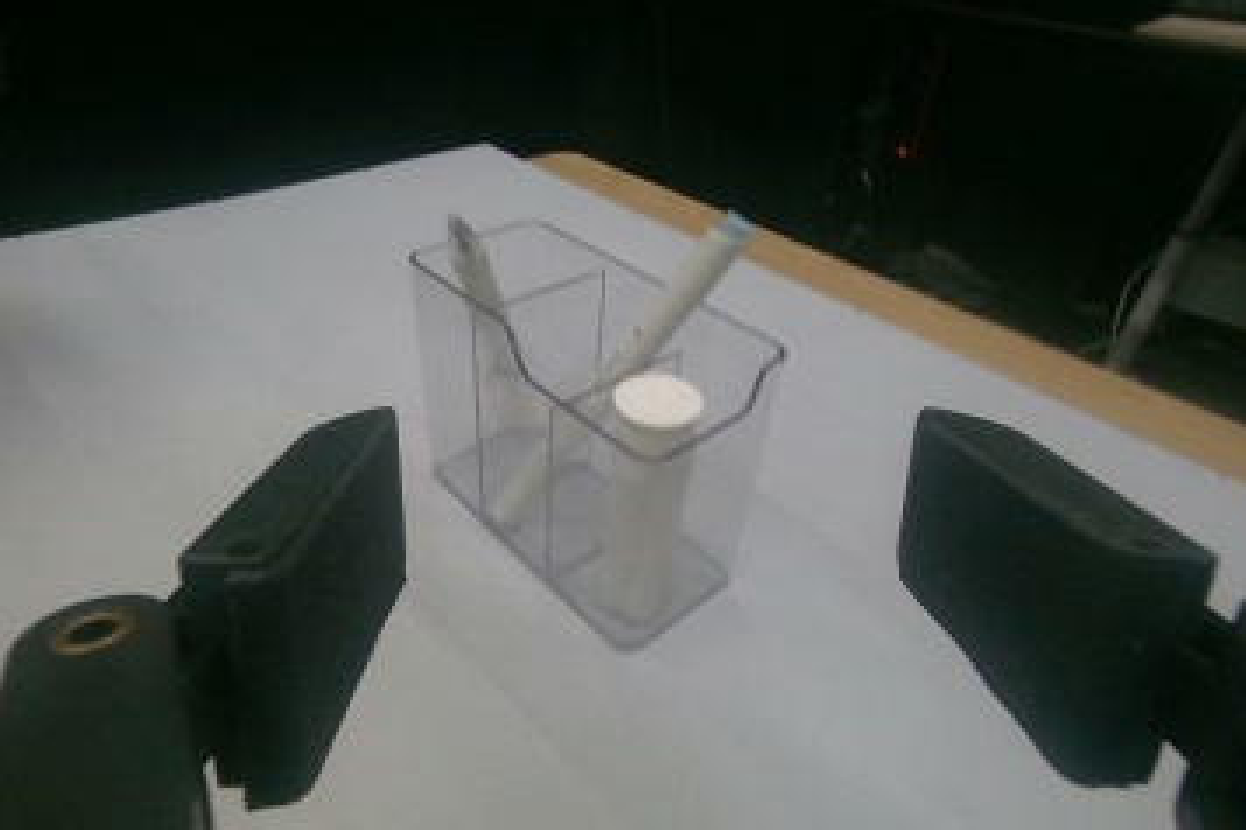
The width of the short white cylinder located at x=659, y=400 is 2.1 cm.
Based on the photo, the length of the short white cylinder located at x=659, y=400 is estimated at 8.2 cm.
The distance separating the white pen-like stick located at x=715, y=253 and the short white cylinder located at x=659, y=400 is roughly 5.1 cm.
